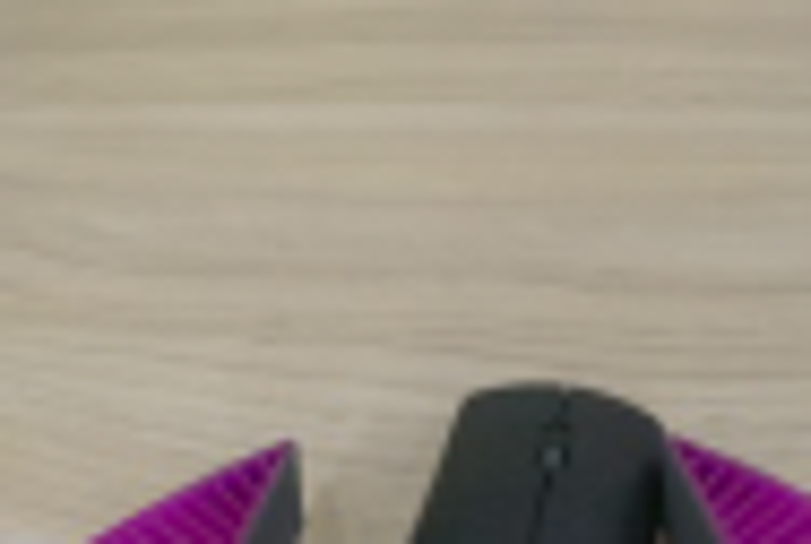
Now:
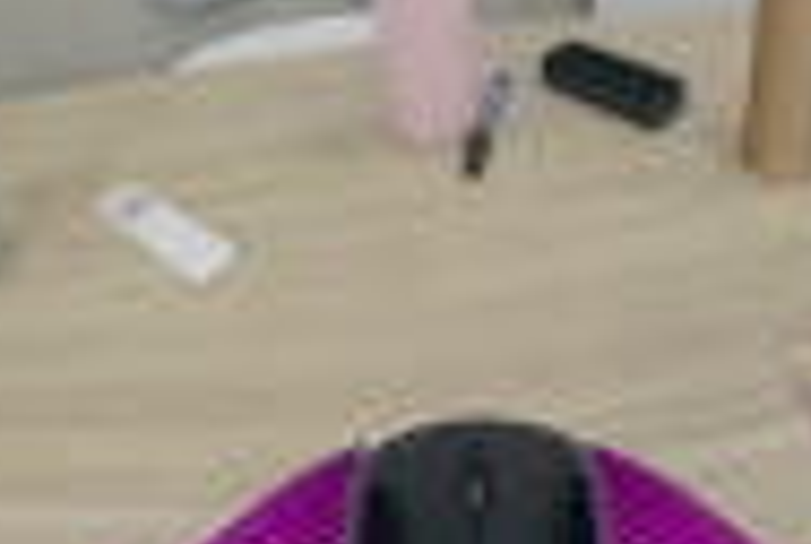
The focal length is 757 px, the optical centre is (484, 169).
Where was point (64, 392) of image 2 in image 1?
[332, 15]
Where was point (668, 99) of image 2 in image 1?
out of view
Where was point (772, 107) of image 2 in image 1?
out of view
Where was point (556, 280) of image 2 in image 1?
out of view
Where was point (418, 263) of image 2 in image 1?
out of view
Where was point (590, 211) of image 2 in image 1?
out of view
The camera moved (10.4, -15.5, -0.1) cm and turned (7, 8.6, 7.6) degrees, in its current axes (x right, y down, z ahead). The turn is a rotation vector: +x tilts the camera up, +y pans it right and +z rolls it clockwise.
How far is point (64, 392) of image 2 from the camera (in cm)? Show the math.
Match in image 1: (332, 15)
Lens distortion: too large to triangulate
Depth: about 39.2 cm
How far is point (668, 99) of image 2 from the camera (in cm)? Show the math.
Match in image 1: out of view, so can't triangulate
Depth: about 58.3 cm
